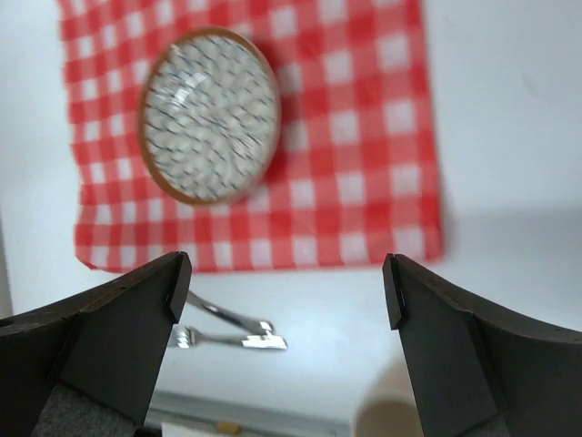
[INFO] camera range to the spot at x=279, y=61 (millimeters): 401
[INFO] additional distance the spot at x=50, y=266 beyond the spot at x=452, y=175 (millimeters): 275
[INFO] the spot at x=414, y=320/the spot at x=91, y=116 closer to camera: spot at x=414, y=320
[INFO] camera range to the spot at x=324, y=207 (millimeters): 391
[INFO] range the spot at x=91, y=116 to the spot at x=279, y=61 (millimeters): 321
[INFO] the spot at x=123, y=55 → the spot at x=324, y=207 length (millimeters): 367
[INFO] camera depth of the spot at x=123, y=55 (millimeters): 499
